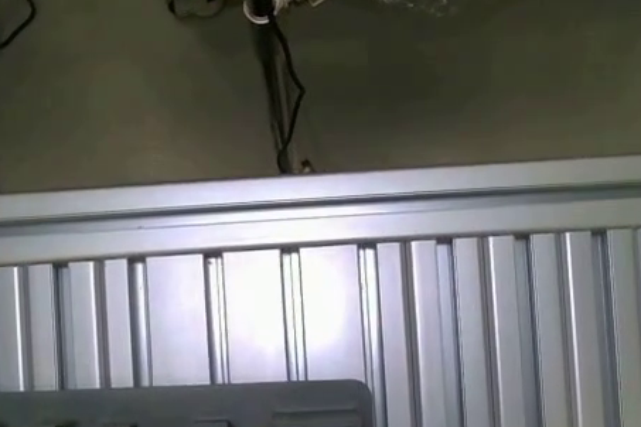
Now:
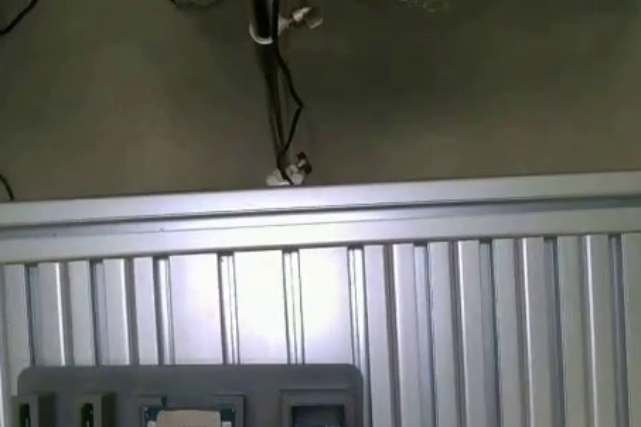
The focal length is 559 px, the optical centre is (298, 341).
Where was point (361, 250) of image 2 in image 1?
[373, 249]
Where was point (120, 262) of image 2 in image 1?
[90, 266]
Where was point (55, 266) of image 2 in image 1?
[13, 271]
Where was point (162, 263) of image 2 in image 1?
[138, 267]
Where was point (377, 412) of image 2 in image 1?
out of view
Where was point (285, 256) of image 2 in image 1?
[283, 257]
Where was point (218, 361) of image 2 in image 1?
[205, 381]
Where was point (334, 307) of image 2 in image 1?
[342, 316]
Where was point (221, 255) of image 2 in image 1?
[208, 256]
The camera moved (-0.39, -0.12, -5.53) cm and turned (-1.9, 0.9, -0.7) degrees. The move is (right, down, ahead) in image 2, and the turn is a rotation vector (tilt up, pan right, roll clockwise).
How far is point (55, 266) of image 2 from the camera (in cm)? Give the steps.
Same point in image 1: (13, 271)
Lens distortion: small
Without the rotation = (13, 271) rotated by (1.9, -0.9, 0.7) degrees = (1, 248)
Parallax in x = 1 - 55 = -54 px
Pixels from centre = 1 - 298 = -297 px
Depth = (focal length × move right - pixels from centre × move ahead) / parallax = (559 × (-0.39) - (-297) × (-5.53)) / (-54) = (-218.01 - 1642.41) / (-54) = -1860.42 / (-54) = 34.5 cm
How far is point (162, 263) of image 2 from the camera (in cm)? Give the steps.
Same point in image 1: (138, 267)
Lens distortion: small
Without the rotation = (138, 267) rotated by (1.9, -0.9, 0.7) degrees = (129, 246)
Parallax in x = 129 - 162 = -33 px
Pixels from centre = 129 - 298 = -169 px
Depth = (focal length × move right - pixels from centre × move ahead) / parallax = (559 × (-0.39) - (-169) × (-5.53)) / (-33) = (-218.01 - 934.57) / (-33) = -1152.58 / (-33) = 34.9 cm
